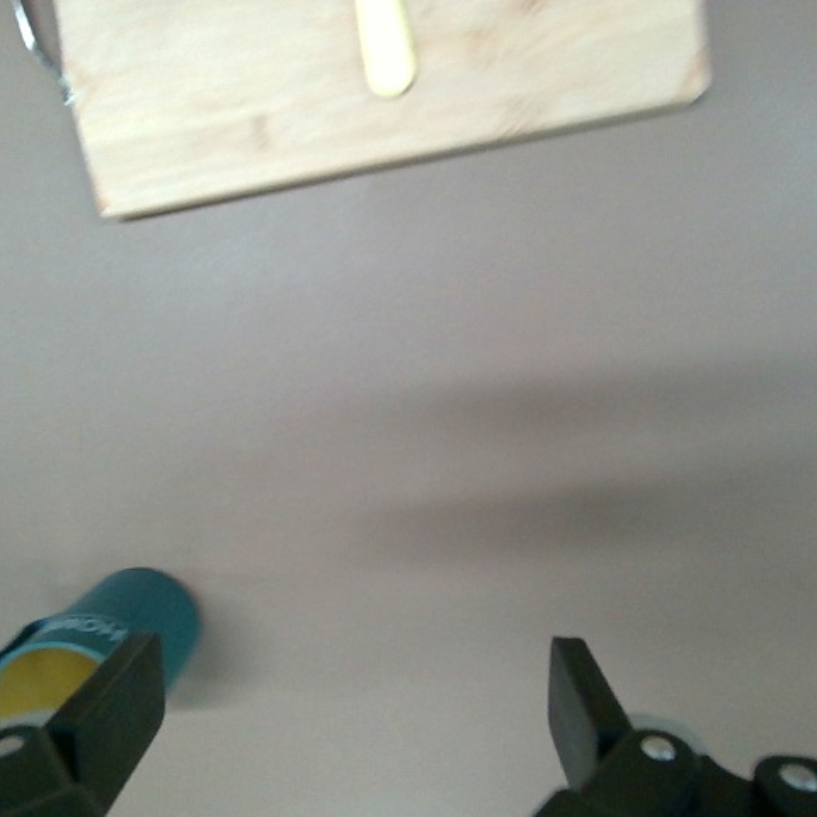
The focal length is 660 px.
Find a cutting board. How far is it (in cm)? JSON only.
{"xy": [208, 101], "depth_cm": 35.2}
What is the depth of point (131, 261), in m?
0.384
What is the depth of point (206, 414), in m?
0.400
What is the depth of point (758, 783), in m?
0.097
